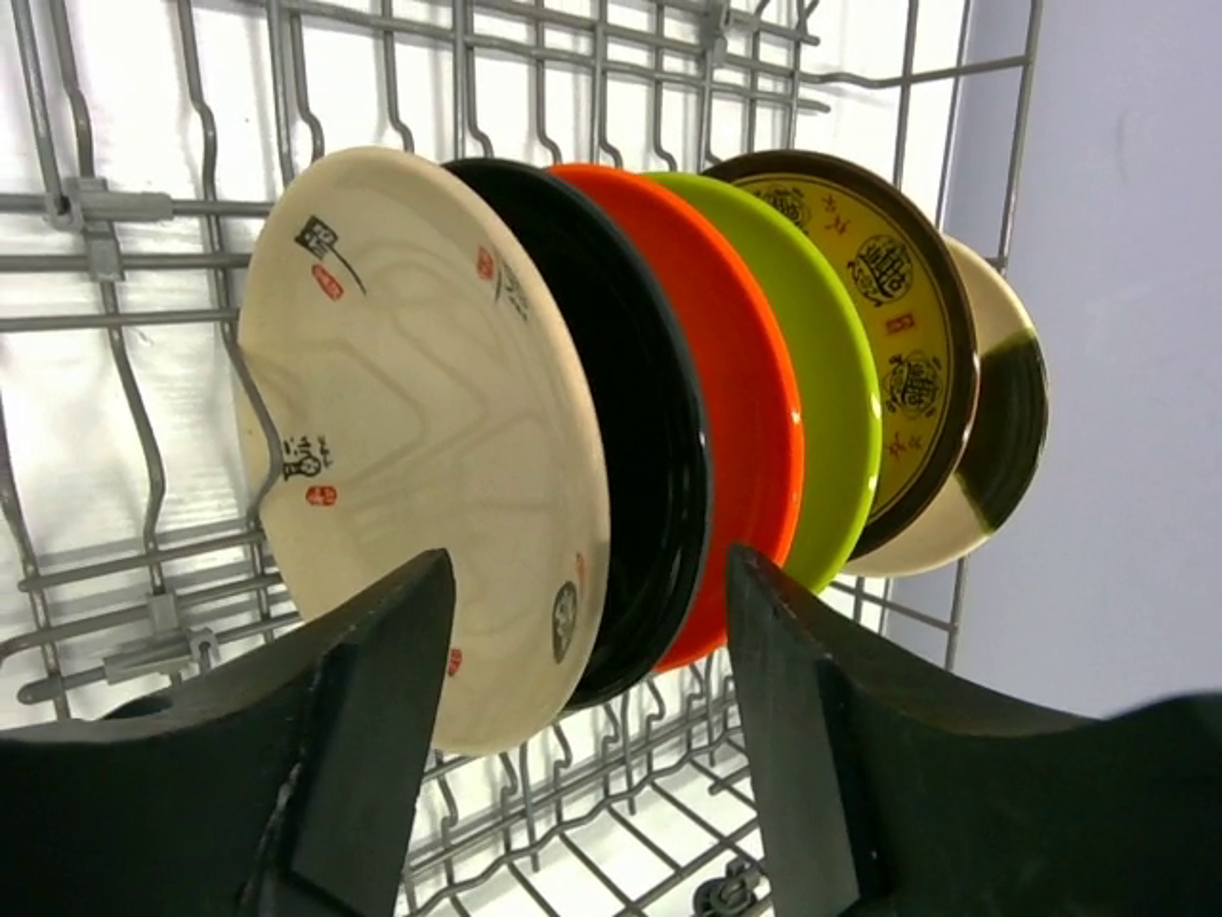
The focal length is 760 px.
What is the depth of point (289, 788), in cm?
7.3
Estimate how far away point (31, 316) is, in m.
0.194
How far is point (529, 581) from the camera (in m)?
0.172
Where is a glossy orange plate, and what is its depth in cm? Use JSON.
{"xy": [736, 342], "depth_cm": 18.1}
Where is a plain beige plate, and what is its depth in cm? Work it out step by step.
Location: (405, 339)
Edges: (334, 155), (514, 746)
Size in pixels = sqrt((514 - 334)^2 + (746 - 155)^2) = 618 px
Physical size ≈ 14.5 cm
Depth = focal length * physical size / size in pixels = 760 * 14.5 / 618 = 17.8 cm
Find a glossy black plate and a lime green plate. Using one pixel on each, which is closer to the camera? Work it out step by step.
Glossy black plate: at (625, 333), depth ≈ 16.6 cm
Lime green plate: at (808, 297), depth ≈ 19.9 cm
Depths: 16.6 < 19.9
Answer: glossy black plate
